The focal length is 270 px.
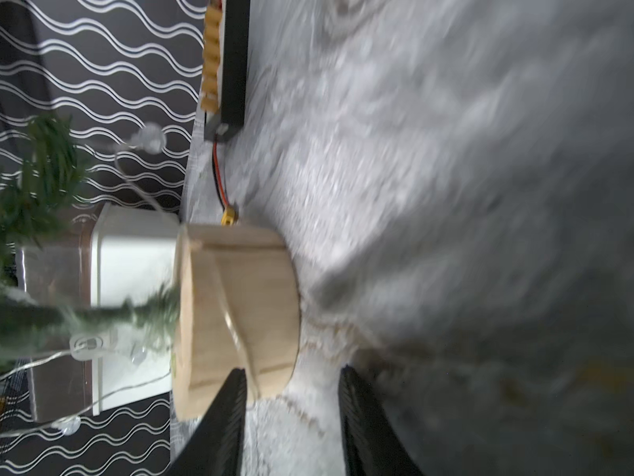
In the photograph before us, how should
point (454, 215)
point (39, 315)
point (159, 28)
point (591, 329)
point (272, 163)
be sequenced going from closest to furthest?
point (591, 329) < point (454, 215) < point (39, 315) < point (272, 163) < point (159, 28)

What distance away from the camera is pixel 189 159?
47.6 centimetres

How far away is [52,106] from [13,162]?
149 mm

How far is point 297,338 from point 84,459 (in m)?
0.755

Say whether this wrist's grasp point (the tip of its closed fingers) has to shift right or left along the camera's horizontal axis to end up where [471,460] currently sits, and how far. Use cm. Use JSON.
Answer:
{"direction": "right", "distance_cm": 4.2}

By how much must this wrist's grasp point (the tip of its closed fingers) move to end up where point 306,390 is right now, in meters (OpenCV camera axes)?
(0.001, 0.017, 0.029)

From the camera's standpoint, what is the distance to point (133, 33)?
366 mm

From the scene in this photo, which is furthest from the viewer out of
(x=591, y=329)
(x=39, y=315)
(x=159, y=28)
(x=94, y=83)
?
(x=94, y=83)

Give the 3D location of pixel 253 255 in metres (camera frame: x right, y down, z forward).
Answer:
(-0.033, 0.008, 0.134)

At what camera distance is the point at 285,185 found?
149 millimetres

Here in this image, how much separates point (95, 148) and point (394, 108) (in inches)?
23.99

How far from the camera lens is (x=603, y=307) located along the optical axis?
48 millimetres

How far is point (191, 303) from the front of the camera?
11.2 centimetres

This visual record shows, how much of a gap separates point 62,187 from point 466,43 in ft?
0.652

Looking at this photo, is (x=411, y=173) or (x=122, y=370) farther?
(x=122, y=370)

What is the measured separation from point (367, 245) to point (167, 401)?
808 millimetres

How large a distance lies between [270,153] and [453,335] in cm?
13.8

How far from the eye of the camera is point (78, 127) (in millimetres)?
440

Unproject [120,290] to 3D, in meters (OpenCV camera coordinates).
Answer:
(-0.325, 0.080, 0.415)

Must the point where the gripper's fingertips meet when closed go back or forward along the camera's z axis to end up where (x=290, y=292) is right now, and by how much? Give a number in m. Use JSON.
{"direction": "forward", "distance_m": 0.038}

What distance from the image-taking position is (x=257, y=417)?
17.1cm

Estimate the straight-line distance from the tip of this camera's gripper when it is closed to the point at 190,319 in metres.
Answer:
0.054

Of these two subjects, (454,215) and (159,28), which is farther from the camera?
(159,28)

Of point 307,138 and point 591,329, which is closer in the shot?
point 591,329

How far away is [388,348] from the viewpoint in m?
0.086

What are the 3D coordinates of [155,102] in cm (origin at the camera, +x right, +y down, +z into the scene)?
(-28.9, -22.5, 44.8)

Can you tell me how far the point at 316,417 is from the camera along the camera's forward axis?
11.7 cm
